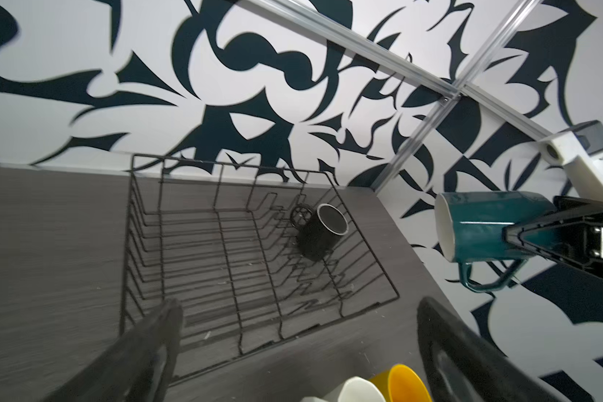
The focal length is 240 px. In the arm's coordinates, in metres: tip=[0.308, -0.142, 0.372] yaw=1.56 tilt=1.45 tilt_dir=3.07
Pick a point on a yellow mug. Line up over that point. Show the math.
Yellow mug: pixel (398, 382)
Spot straight below the gripper: below the picture
Gap right in the picture ≈ 0.320 m
Gap up in the picture ≈ 0.097 m
Picture right, in the arm's axes = (cos(yaw), sin(yaw)) = (cos(1.56), sin(1.56)) = (0.011, 1.000)
Picture up, in the arm's axes = (-sin(yaw), cos(yaw)) = (-1.000, 0.011)
Move = gap right × picture right + gap up × picture up = 0.320 × (0.011, 1.000) + 0.097 × (-1.000, 0.011) = (-0.093, 0.321) m
Goal = tip + move = (0.308, -0.142) + (-0.093, 0.321) = (0.215, 0.179) m
Length of the move = √((-0.093)² + 0.321²) = 0.334 m
Lined up to begin with (within 0.02 m)? 0.334 ≥ 0.02, so no
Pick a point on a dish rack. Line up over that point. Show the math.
Dish rack: pixel (211, 252)
Spot straight below the gripper: below the picture
Gap right in the picture ≈ -0.027 m
Gap up in the picture ≈ 0.269 m
Picture right, in the arm's axes = (cos(yaw), sin(yaw)) = (cos(1.56), sin(1.56)) = (0.011, 1.000)
Picture up, in the arm's axes = (-sin(yaw), cos(yaw)) = (-1.000, 0.011)
Move = gap right × picture right + gap up × picture up = -0.027 × (0.011, 1.000) + 0.269 × (-1.000, 0.011) = (-0.269, -0.024) m
Goal = tip + move = (0.308, -0.142) + (-0.269, -0.024) = (0.039, -0.166) m
Length of the move = √((-0.269)² + (-0.024)²) = 0.270 m
Lined up to begin with (within 0.02 m)? 0.270 ≥ 0.02, so no
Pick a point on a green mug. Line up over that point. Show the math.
Green mug: pixel (473, 216)
Spot straight below the gripper: below the picture
Gap right in the picture ≈ 0.229 m
Gap up in the picture ≈ 0.155 m
Picture right, in the arm's axes = (cos(yaw), sin(yaw)) = (cos(1.56), sin(1.56)) = (0.011, 1.000)
Picture up, in the arm's axes = (-sin(yaw), cos(yaw)) = (-1.000, 0.011)
Move = gap right × picture right + gap up × picture up = 0.229 × (0.011, 1.000) + 0.155 × (-1.000, 0.011) = (-0.152, 0.231) m
Goal = tip + move = (0.308, -0.142) + (-0.152, 0.231) = (0.156, 0.089) m
Length of the move = √((-0.152)² + 0.231²) = 0.277 m
Lined up to begin with (within 0.02 m)? 0.277 ≥ 0.02, so no
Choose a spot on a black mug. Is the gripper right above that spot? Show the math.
Black mug: pixel (325, 226)
Spot straight below the gripper: below the picture
Gap right in the picture ≈ 0.170 m
Gap up in the picture ≈ 0.306 m
Picture right, in the arm's axes = (cos(yaw), sin(yaw)) = (cos(1.56), sin(1.56)) = (0.011, 1.000)
Picture up, in the arm's axes = (-sin(yaw), cos(yaw)) = (-1.000, 0.011)
Move = gap right × picture right + gap up × picture up = 0.170 × (0.011, 1.000) + 0.306 × (-1.000, 0.011) = (-0.304, 0.173) m
Goal = tip + move = (0.308, -0.142) + (-0.304, 0.173) = (0.004, 0.031) m
Length of the move = √((-0.304)² + 0.173²) = 0.350 m
Lined up (within 0.02 m)? 0.350 ≥ 0.02, so no
